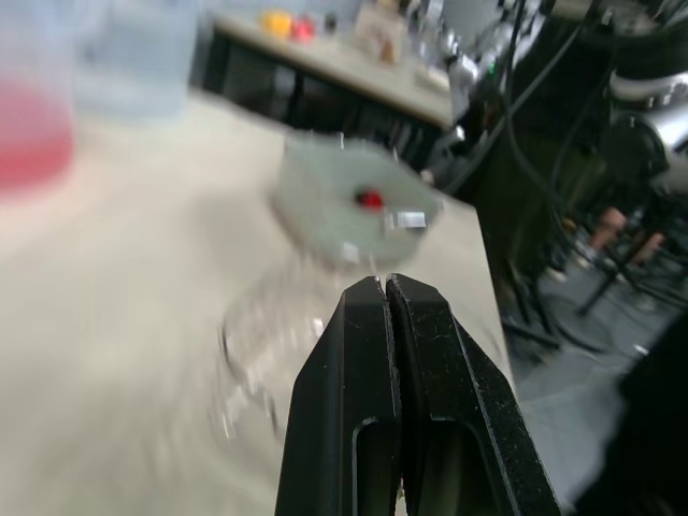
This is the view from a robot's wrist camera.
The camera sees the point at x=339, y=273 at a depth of 414 mm.
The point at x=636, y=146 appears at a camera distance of 326 mm.
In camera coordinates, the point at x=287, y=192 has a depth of 430 mm.
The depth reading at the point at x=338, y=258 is 421 mm.
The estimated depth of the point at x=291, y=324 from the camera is 334 mm.
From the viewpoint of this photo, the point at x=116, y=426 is 226 mm away.
